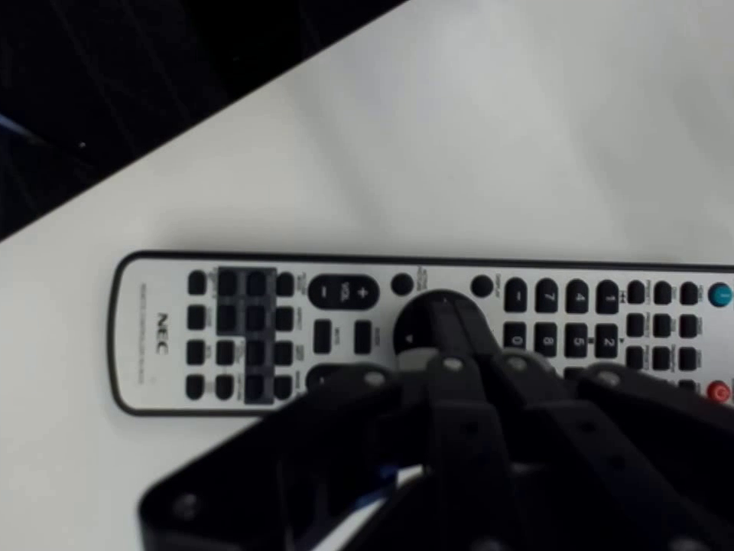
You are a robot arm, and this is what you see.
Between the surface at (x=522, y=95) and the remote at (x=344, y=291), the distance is 0.100 metres.
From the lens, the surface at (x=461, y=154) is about 0.206 metres away.
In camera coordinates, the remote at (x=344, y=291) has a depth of 0.179 metres.
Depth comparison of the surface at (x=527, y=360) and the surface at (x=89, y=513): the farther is the surface at (x=89, y=513).
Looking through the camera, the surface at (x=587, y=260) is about 0.211 metres away.
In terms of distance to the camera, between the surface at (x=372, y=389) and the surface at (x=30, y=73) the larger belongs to the surface at (x=30, y=73).
